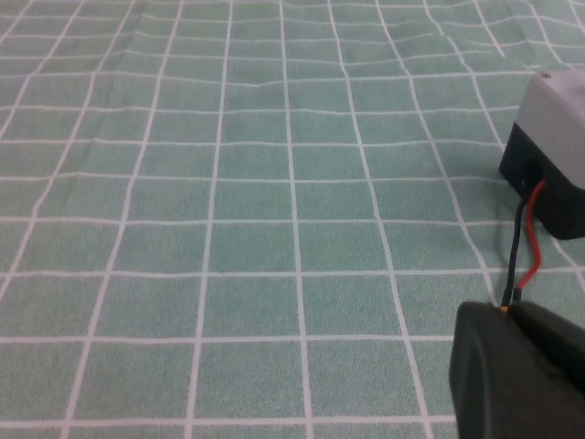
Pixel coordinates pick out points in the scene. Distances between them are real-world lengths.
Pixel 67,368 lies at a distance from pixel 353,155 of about 8.4 in.
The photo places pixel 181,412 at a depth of 9.0 in.
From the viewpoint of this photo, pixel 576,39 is 19.6 in away.
